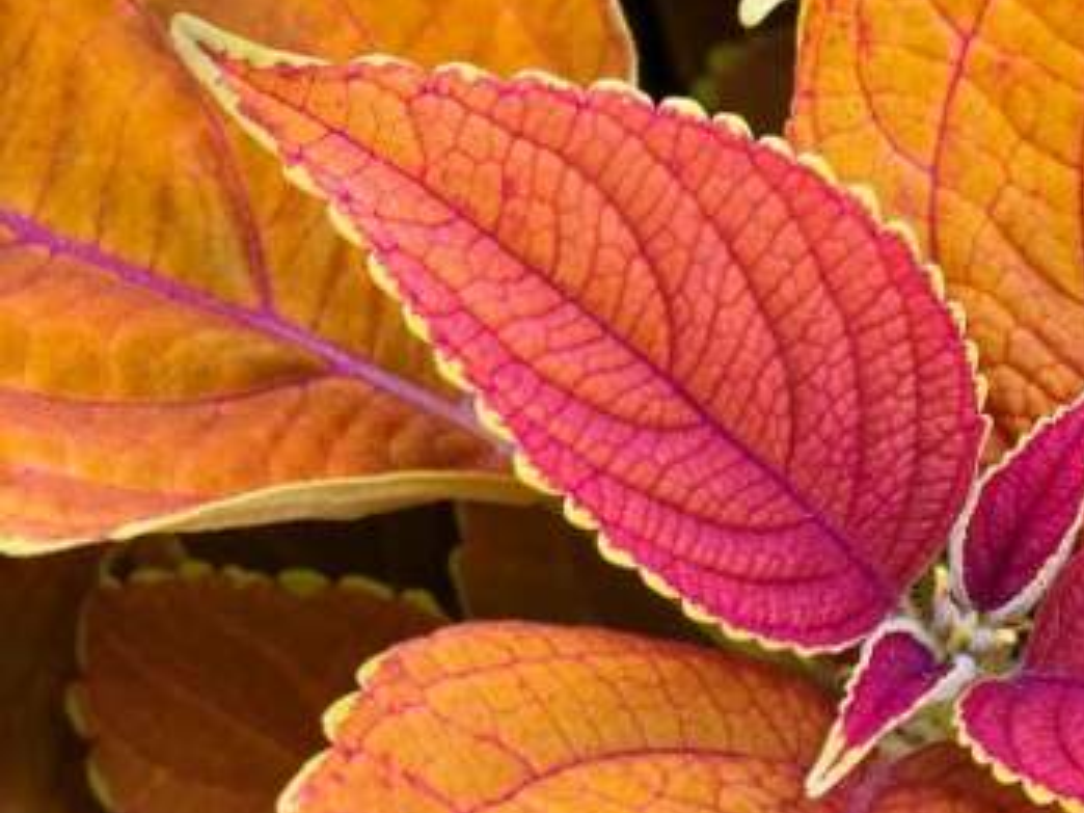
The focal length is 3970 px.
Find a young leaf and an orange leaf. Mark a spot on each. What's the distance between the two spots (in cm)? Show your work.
Young leaf: at (652, 319), depth ~ 23.9 cm
Orange leaf: at (219, 711), depth ~ 30.1 cm
Offset in the image plane ~ 4.6 cm
Depth offset = 30.1 - 23.9 = 6.2 cm
Distance = sqrt(offset in the image plane**2 + depth offset**2) = sqrt(4.6**2 + 6.2**2) = 7.7 cm
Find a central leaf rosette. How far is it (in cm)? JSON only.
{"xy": [864, 481], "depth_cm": 25.1}
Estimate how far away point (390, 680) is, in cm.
23.9
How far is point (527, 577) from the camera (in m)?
0.306
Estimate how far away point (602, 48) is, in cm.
27.4
